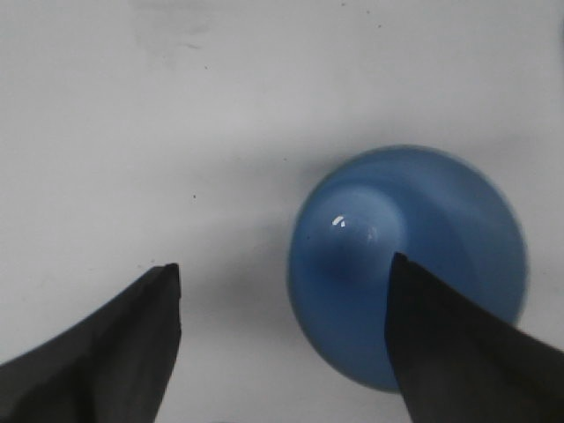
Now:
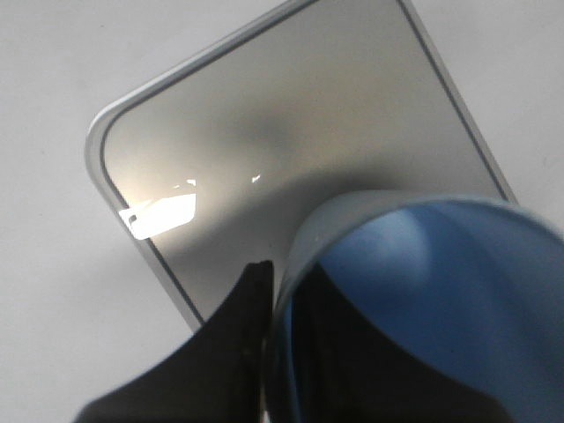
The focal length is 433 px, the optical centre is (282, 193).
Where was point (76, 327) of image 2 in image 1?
[527, 169]
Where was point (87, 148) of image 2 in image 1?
out of view
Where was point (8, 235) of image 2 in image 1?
[513, 70]
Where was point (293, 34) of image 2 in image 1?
out of view
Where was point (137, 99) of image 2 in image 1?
out of view
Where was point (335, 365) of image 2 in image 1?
on the gripper
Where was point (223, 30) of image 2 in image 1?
out of view
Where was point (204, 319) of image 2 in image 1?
on the gripper
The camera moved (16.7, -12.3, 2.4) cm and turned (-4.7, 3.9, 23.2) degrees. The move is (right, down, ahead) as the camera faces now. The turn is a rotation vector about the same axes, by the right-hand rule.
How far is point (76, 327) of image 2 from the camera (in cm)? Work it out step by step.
In image 1: (527, 169)
Lens distortion: small
With the camera's turn undone = (527, 169) rotated by (4.7, -3.9, -23.2) degrees = (459, 48)
Disparity in x = 459 − 76 = 383 px
Pixels from centre = 459 − 282 = 177 px
Depth = (focal length × move right − pixels from centre × move ahead) ÷ disparity = (433 × 16.7 − 177 × 2.4) ÷ 383 = (7231.1 − 424.8) ÷ 383 = 6806.3 ÷ 383 = 17.8 cm
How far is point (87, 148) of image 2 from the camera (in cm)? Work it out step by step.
In image 1: out of view, so can't triangulate
Depth ≈ 17.6 cm
